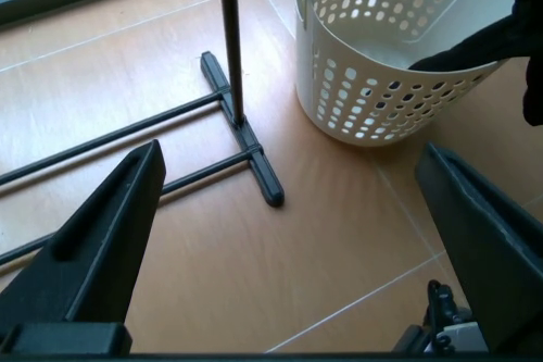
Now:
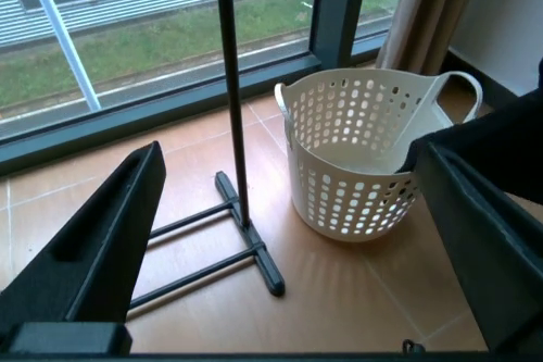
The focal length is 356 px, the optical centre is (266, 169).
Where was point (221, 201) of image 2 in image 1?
[208, 91]
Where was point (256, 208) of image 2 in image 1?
[251, 98]
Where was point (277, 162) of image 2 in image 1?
[278, 40]
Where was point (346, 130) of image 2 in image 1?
[372, 2]
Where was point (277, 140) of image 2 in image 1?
[279, 11]
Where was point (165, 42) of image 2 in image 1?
out of view
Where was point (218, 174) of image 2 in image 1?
[205, 55]
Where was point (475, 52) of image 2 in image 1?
out of view
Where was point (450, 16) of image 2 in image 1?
out of view
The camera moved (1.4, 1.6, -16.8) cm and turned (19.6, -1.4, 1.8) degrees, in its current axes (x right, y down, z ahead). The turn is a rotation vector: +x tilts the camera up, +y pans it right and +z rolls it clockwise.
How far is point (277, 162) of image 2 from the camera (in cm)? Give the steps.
In image 1: (278, 40)
Lens distortion: small
Without the rotation = (278, 40) rotated by (-19.6, 1.4, -1.8) degrees = (284, 167)
Parallax in x = 284 - 277 = 7 px, too small to triangulate
Depth by eye ≈ 105.8 cm
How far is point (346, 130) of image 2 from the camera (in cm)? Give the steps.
In image 1: (372, 2)
Lens distortion: small
Without the rotation = (372, 2) rotated by (-19.6, 1.4, -1.8) degrees = (368, 131)
Parallax in x = 368 - 346 = 22 px
Pixels from centre = 368 - 266 = 102 px
Depth = (focal length * move right - pixels from centre * move ahead) / parallax = (356 * 1.4 - 102 * (-16.8)) / 22 = (498.4 - (-1713.6)) / 22 = 2212 / 22 = 100.5 cm
